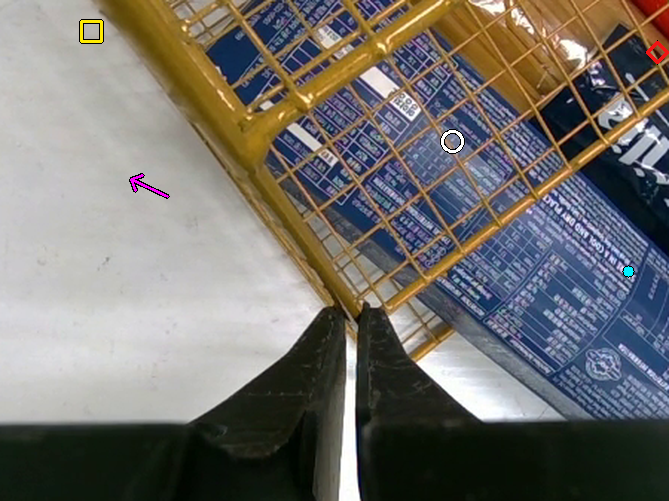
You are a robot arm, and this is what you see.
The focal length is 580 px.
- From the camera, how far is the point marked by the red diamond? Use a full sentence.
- Measured from the camera, the point marked by the red diamond is 0.200 meters away.
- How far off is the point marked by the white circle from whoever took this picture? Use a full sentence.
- Seen from the camera, the point marked by the white circle lies at a depth of 0.187 meters.
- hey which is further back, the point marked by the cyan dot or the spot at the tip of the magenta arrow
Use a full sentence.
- Of the point marked by the cyan dot and the spot at the tip of the magenta arrow, the more remote from the camera is the spot at the tip of the magenta arrow.
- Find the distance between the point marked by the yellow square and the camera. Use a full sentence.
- The depth of the point marked by the yellow square is 0.226 meters.
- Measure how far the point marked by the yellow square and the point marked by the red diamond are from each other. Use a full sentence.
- The estimated distance from the point marked by the red diamond to the point marked by the yellow square is 0.210 meters.
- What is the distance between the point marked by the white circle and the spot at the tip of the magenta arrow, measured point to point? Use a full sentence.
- The point marked by the white circle and the spot at the tip of the magenta arrow sit about 0.123 meters from each other.
